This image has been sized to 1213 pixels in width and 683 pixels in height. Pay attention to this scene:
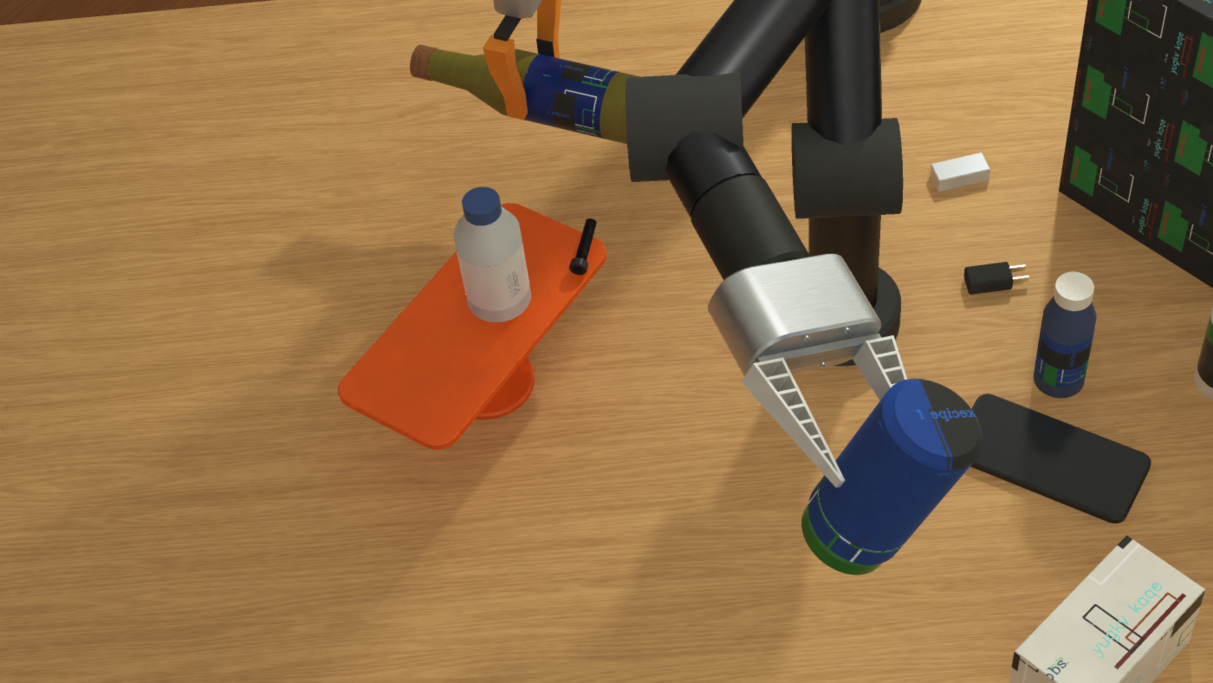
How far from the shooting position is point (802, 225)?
5.722 ft

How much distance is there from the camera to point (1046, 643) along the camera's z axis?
4.506 ft

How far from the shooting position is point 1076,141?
1.684 metres

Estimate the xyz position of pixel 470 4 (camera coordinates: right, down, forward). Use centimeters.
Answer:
(-13.9, -34.6, 196.8)

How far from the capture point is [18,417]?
5.504 feet

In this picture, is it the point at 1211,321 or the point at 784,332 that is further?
the point at 1211,321

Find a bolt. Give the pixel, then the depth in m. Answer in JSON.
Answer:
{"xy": [583, 249], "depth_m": 1.612}

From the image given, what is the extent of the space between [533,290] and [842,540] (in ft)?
1.454

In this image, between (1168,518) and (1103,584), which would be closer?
(1103,584)

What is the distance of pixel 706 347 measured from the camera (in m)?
1.665

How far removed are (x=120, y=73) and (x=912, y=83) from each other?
0.796 metres

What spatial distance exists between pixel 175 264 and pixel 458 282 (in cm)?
31.9

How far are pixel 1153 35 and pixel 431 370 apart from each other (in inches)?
25.20

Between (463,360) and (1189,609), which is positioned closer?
(1189,609)

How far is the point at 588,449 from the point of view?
1608mm

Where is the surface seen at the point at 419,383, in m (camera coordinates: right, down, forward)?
(-0.151, 0.034, 1.551)

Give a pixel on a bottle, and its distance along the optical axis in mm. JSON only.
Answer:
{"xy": [491, 257], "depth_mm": 1522}

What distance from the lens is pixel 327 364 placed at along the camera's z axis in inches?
66.42

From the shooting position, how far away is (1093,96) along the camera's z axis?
1.631m
